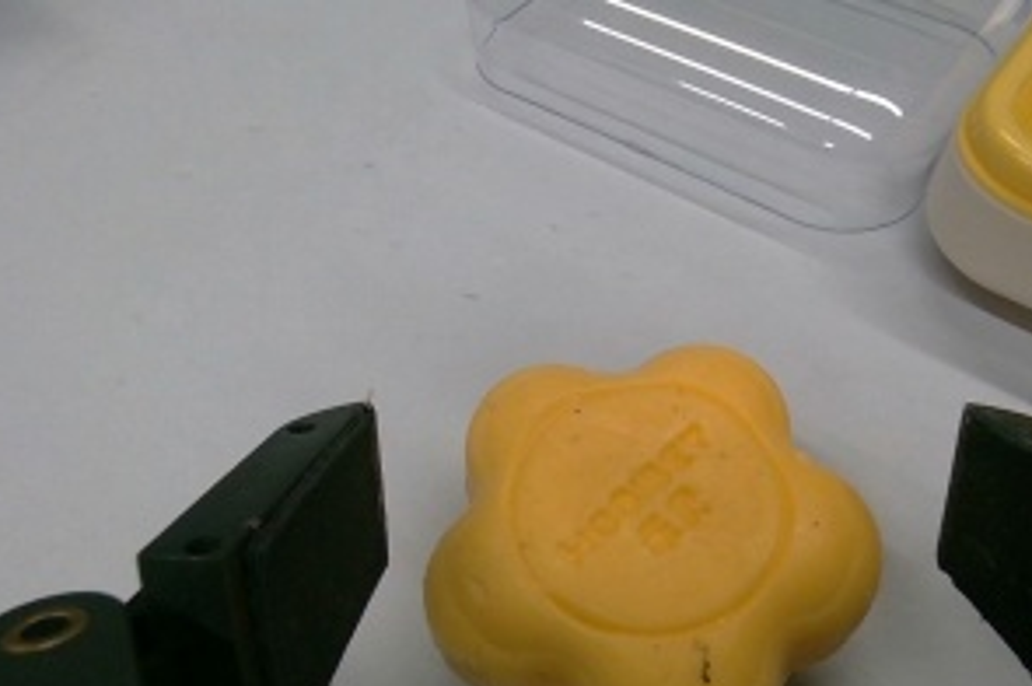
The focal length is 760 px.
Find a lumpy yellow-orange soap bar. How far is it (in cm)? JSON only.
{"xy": [655, 561], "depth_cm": 9.9}
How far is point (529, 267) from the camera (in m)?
0.173
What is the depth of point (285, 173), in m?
0.192
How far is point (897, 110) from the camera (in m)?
0.197
